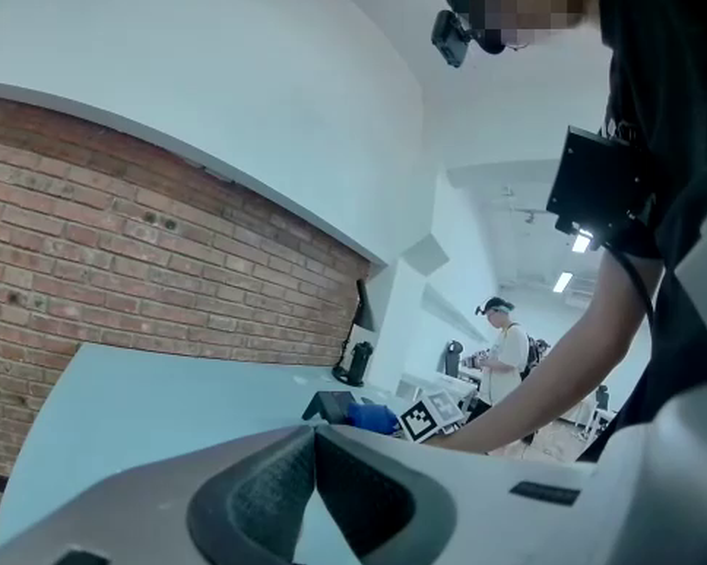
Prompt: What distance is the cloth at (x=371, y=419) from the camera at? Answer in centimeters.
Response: 41.1

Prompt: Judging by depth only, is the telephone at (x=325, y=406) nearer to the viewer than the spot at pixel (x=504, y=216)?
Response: Yes.

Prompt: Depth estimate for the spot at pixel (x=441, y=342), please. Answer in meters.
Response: 2.707

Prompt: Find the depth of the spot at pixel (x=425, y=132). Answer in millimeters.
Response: 1551

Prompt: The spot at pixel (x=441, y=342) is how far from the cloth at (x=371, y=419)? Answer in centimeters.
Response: 258.1

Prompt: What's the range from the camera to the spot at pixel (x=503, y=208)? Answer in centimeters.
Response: 278.3

